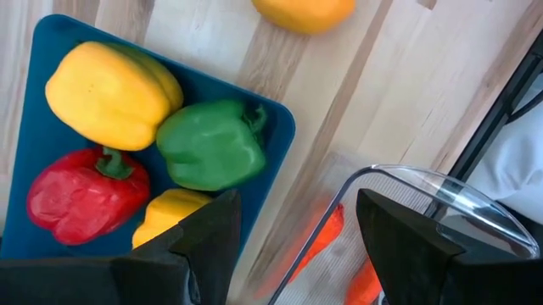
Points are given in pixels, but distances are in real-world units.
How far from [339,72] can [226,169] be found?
0.454ft

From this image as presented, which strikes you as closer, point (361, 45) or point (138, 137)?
point (138, 137)

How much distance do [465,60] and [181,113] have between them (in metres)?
0.257

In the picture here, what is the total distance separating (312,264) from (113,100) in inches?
10.30

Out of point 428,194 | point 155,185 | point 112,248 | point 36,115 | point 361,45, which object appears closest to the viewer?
point 428,194

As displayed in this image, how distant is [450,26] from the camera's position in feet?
0.798

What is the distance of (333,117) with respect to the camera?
0.875ft

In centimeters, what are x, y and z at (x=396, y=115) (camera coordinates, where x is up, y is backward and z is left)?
(3.9, -26.7, -11.9)

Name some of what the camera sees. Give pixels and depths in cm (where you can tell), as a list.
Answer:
- clear bin (424, 183)
- blue tray (51, 52): 19.1 cm

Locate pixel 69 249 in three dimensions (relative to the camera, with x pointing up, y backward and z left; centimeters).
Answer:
(-10.6, -30.4, 22.9)

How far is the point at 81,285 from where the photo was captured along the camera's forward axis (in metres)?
0.036

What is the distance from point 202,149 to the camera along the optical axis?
0.660 ft

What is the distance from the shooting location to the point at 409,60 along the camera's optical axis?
252 millimetres

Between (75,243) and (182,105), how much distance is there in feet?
0.481

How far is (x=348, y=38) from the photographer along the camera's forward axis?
245mm

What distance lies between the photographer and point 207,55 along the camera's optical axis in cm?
24.8

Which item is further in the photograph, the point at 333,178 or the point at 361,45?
the point at 333,178

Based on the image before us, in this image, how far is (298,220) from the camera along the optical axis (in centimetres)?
30.0
